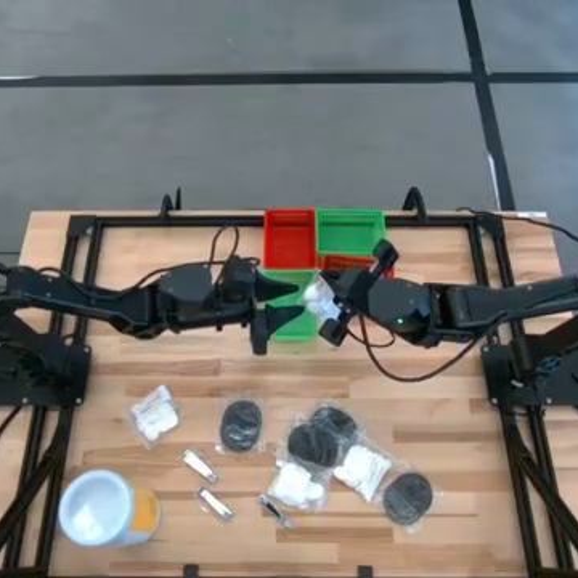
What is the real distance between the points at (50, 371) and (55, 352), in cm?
4.0
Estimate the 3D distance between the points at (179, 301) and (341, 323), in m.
0.247
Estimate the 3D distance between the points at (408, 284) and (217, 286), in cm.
30.5
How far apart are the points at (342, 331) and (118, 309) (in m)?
0.343
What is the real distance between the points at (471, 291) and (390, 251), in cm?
13.9
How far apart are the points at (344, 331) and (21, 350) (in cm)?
53.2
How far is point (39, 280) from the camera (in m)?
0.695
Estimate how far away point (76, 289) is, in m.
0.725
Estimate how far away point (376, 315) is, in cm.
75.7
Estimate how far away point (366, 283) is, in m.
0.744
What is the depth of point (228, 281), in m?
0.793
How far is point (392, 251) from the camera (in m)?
0.797
